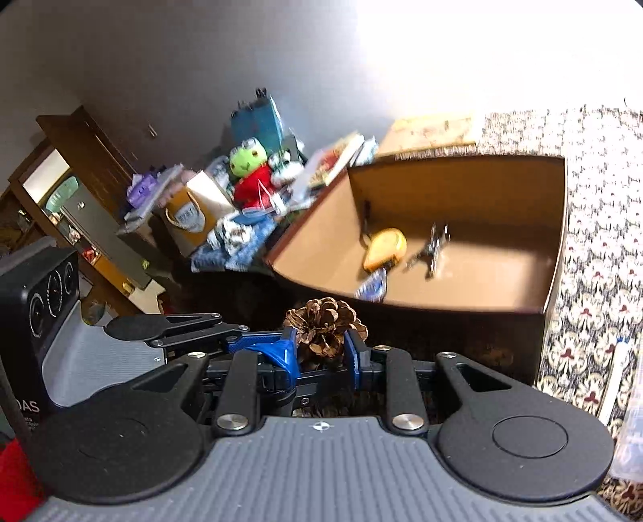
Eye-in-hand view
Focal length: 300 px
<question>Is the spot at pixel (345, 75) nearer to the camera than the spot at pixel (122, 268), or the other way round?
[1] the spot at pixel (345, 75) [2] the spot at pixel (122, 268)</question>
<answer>1</answer>
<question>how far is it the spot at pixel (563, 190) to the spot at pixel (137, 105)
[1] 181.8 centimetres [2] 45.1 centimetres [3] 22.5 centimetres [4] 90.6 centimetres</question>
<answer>1</answer>
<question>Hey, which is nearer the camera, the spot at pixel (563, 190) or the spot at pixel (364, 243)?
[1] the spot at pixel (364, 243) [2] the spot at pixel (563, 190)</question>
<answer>2</answer>
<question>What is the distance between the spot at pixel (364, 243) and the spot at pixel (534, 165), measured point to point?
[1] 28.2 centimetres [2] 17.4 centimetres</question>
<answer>1</answer>
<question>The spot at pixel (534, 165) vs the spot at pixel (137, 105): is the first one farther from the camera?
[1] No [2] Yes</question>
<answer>1</answer>
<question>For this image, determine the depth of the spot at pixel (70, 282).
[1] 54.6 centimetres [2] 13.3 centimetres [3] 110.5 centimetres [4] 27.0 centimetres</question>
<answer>2</answer>
